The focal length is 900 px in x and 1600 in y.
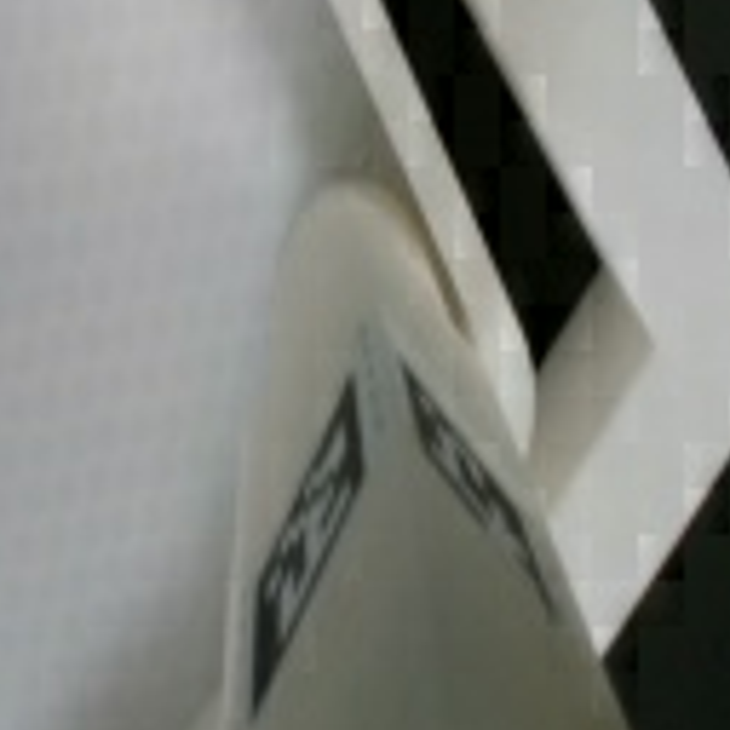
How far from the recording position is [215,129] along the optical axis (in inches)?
6.94

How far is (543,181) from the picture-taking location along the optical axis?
0.19 metres

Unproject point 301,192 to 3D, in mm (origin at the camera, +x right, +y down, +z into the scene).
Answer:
(-13, -19, 180)

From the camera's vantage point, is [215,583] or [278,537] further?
[215,583]

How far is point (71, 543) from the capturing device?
0.621 ft

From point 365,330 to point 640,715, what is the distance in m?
0.13

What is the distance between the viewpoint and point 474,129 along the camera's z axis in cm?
18.2

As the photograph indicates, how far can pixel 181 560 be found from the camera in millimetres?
192

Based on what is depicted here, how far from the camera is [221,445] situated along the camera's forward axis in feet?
0.62

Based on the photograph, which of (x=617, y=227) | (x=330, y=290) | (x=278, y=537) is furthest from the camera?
(x=617, y=227)

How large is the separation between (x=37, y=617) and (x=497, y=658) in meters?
0.14

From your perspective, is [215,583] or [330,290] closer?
[330,290]

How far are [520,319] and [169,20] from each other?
78mm

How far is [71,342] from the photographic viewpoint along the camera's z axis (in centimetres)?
18.2

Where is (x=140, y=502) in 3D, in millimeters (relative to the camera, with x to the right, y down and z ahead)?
(-47, 16, 189)

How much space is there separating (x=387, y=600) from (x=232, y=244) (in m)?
0.12

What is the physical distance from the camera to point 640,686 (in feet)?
0.69

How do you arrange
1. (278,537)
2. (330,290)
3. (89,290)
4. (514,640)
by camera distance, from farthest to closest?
(89,290) → (330,290) → (278,537) → (514,640)

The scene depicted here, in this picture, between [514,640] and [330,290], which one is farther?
[330,290]

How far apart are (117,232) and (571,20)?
89 mm

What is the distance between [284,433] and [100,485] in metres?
0.07

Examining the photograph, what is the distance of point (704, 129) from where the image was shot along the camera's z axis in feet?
0.51

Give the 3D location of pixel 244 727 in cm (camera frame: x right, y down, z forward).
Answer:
(-1.3, 2.1, 9.4)
